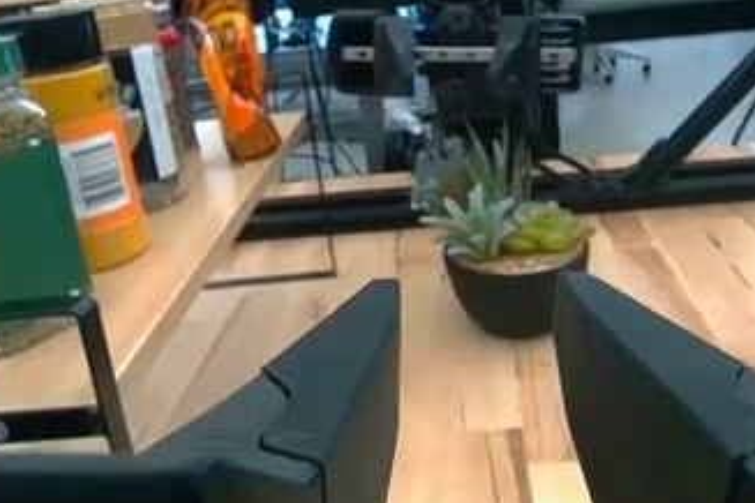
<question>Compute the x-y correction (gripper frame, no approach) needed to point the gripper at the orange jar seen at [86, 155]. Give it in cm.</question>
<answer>Left by 15.0 centimetres, down by 4.2 centimetres</answer>
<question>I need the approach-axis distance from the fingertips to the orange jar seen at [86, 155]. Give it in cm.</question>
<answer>20.1 centimetres</answer>
